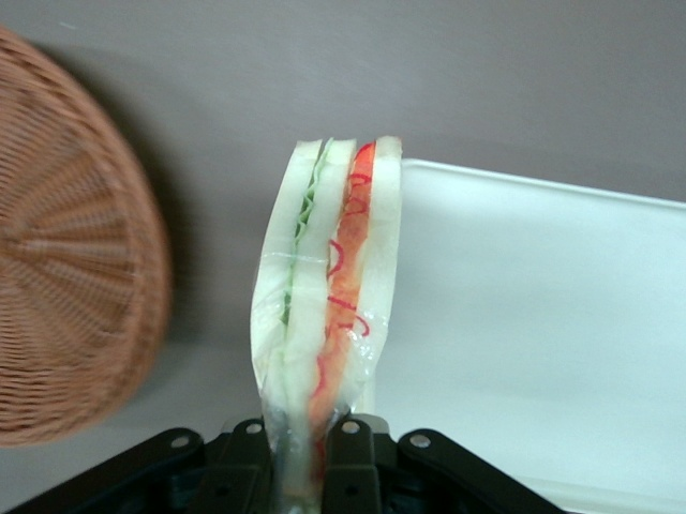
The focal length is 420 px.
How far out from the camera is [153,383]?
34.0cm

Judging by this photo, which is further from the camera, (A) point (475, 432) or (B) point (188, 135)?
(A) point (475, 432)

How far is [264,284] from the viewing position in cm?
14.2

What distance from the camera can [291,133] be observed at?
282 mm

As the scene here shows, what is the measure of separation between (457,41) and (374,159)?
0.145 metres

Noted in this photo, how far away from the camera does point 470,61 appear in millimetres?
266

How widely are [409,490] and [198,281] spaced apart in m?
0.248

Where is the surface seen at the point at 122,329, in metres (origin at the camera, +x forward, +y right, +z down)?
(0.312, -0.168, 0.050)

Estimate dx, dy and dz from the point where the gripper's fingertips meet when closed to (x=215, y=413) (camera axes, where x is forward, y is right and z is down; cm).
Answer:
(18.3, -9.7, 7.4)

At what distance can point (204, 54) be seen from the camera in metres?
0.270

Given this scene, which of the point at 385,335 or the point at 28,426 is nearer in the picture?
the point at 385,335

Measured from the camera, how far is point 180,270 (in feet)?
1.021

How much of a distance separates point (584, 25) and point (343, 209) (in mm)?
221

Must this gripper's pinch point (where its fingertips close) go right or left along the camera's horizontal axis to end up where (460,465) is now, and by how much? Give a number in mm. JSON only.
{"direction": "right", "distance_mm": 39}

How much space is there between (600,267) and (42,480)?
1.652ft

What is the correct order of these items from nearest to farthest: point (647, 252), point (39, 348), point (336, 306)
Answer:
point (336, 306)
point (647, 252)
point (39, 348)

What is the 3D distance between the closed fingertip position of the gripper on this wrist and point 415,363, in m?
0.177

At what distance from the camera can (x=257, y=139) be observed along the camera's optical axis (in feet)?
0.931

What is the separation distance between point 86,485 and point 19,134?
276 millimetres

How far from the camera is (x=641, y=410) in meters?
0.329

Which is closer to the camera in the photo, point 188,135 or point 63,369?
point 188,135

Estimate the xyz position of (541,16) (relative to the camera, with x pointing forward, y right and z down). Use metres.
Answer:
(0.257, 0.122, -0.154)

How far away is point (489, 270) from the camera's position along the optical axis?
0.991ft

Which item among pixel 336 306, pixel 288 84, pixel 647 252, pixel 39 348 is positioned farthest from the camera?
pixel 39 348

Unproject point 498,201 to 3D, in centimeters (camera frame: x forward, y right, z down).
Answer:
(28.8, 10.6, -4.2)

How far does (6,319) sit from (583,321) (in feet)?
1.430

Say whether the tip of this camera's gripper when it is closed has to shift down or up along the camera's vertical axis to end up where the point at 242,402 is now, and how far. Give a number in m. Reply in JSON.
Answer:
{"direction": "down", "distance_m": 0.063}
